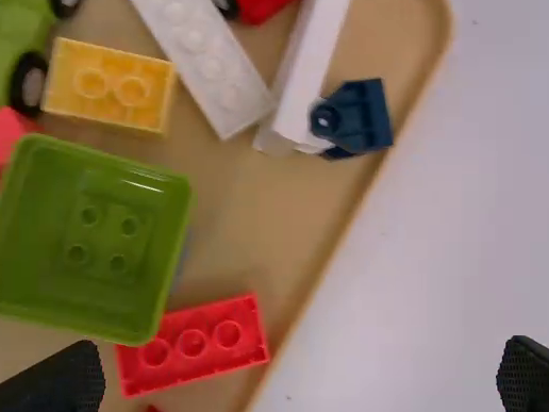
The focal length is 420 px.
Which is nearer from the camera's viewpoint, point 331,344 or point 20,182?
point 20,182

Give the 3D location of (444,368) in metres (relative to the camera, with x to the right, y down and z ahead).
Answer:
(0.092, 0.089, 0.218)

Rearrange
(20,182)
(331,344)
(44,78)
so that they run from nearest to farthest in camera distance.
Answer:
(20,182)
(44,78)
(331,344)

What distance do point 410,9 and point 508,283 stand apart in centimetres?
16.5

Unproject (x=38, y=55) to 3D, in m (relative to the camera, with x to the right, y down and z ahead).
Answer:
(-0.100, -0.064, 0.183)

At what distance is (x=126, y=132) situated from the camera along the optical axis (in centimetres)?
19.3

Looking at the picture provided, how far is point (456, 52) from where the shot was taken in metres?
0.23

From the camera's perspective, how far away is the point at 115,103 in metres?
0.18

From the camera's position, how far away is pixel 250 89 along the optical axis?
0.20 m

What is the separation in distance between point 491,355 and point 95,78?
9.60 inches

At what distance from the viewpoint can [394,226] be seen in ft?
0.72

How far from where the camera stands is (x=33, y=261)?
15.7cm

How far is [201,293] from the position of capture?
201 mm

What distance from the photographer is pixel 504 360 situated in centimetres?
9.0

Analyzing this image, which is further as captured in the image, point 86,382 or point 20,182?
point 20,182

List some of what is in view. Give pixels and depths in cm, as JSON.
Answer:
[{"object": "tray", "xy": [244, 197], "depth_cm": 20.8}, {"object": "white plate", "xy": [194, 39], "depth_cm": 19.6}, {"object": "red block", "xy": [194, 344], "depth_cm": 18.7}, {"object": "green bin", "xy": [79, 240], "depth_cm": 16.4}, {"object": "yellow block", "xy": [111, 86], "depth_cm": 18.1}]

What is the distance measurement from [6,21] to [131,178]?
8.6 cm

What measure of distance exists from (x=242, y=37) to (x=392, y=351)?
0.18 metres
